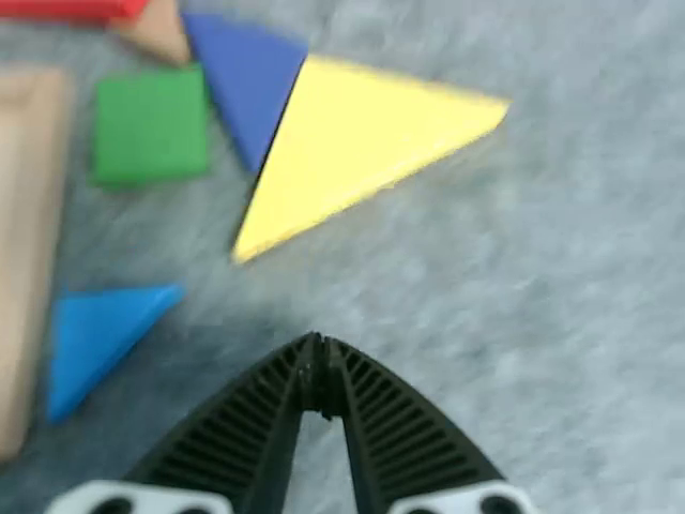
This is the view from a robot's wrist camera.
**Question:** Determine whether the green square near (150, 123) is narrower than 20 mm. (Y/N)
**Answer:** N.

